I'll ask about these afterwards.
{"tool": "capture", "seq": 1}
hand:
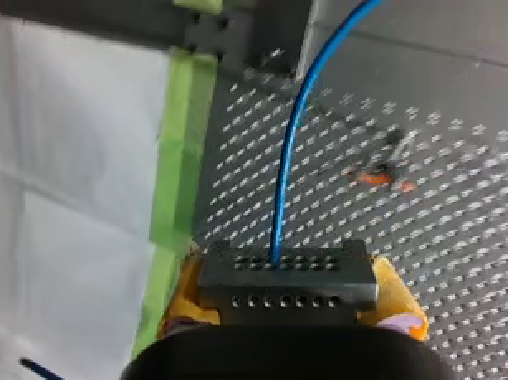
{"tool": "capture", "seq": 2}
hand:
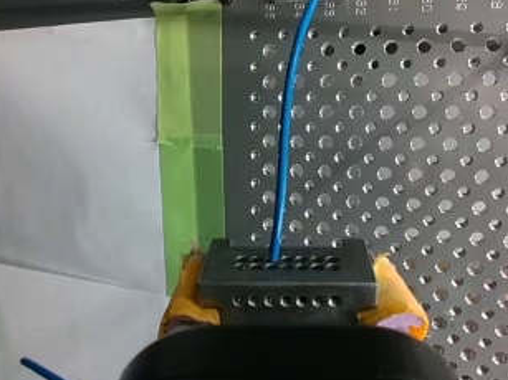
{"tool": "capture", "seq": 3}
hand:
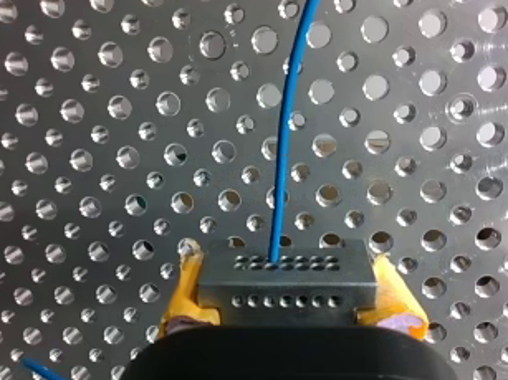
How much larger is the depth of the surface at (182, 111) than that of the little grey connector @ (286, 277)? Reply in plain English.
The extra depth of the surface at (182, 111) over the little grey connector @ (286, 277) is 7.2 cm.
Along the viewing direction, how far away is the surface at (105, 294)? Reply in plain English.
Seen from the camera, the surface at (105, 294) lies at a depth of 22.6 cm.
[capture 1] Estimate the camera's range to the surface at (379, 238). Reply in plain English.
The camera sees the surface at (379, 238) at a depth of 48.1 cm.
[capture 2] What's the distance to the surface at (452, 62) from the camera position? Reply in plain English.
The camera sees the surface at (452, 62) at a depth of 30.5 cm.
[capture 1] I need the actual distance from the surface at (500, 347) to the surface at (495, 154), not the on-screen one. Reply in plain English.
Straight-line distance, the surface at (500, 347) to the surface at (495, 154): 18.8 cm.
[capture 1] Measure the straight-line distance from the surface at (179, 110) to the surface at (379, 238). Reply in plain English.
Going straight from the surface at (179, 110) to the surface at (379, 238) covers 24.4 cm.
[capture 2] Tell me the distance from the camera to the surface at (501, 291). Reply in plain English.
The distance between the lens and the surface at (501, 291) is 31.5 cm.
